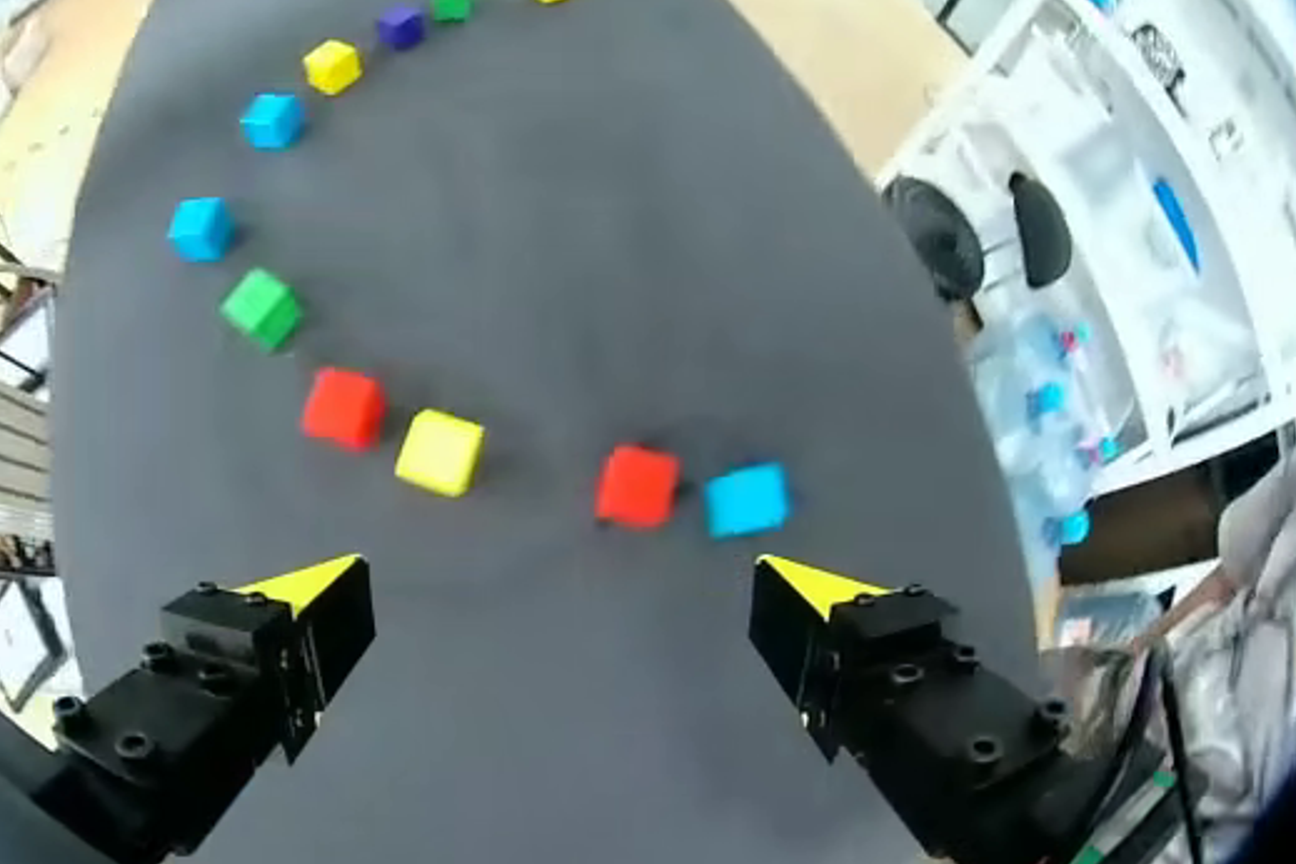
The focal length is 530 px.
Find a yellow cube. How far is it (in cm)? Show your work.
Position in the image: (440, 453)
Endpoints: (428, 487), (452, 416)
Size in pixels = √((452 - 428)² + (487 - 416)²) = 75 px
True size ≈ 3.6 cm
Distance = focal length × true size / size in pixels = 530 × 3.6 / 75 = 25.4 cm
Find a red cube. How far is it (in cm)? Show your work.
Position in the image: (640, 483)
Endpoints: (628, 526), (646, 451)
Size in pixels = √((646 - 628)² + (526 - 451)²) = 77 px
True size ≈ 3.8 cm
Distance = focal length × true size / size in pixels = 530 × 3.8 / 77 = 26.2 cm
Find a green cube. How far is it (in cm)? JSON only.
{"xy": [260, 308], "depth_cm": 24.9}
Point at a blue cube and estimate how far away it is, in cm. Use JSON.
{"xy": [750, 503], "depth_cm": 25.5}
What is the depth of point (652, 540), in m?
0.27
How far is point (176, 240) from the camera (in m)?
0.26
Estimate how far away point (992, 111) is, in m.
1.07
